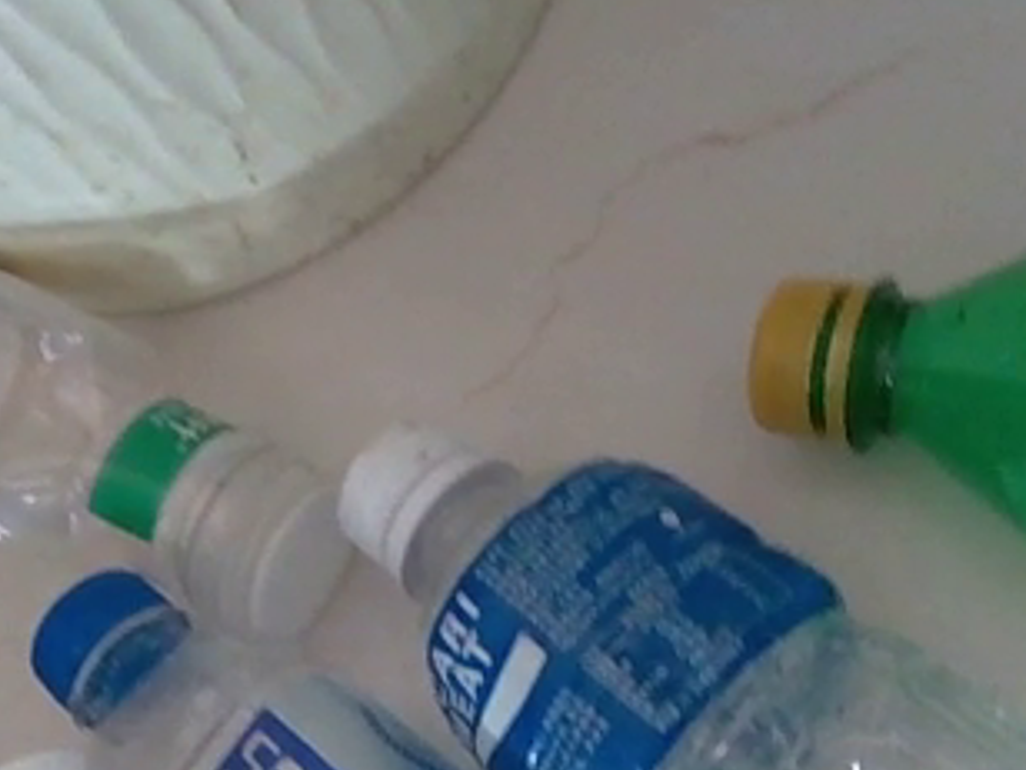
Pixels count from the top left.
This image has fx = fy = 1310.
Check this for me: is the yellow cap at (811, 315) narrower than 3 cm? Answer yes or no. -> yes
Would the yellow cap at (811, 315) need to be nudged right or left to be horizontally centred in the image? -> left
